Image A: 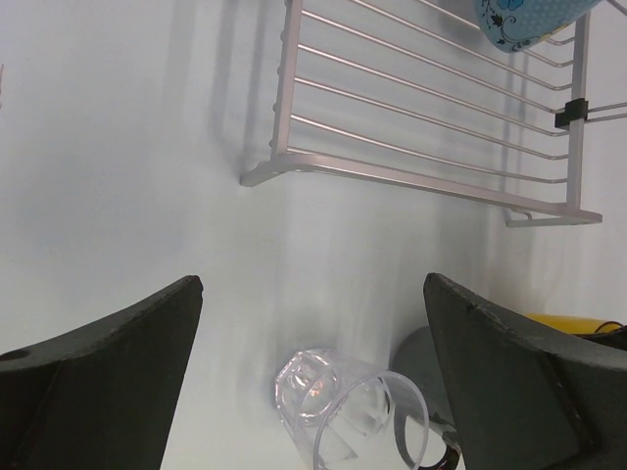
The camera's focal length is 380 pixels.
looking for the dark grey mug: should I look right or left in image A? right
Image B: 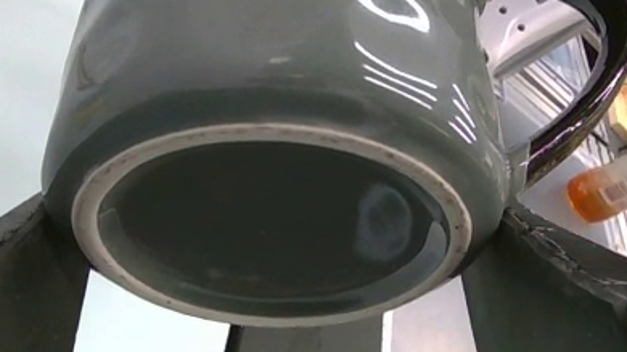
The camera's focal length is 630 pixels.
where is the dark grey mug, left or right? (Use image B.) left
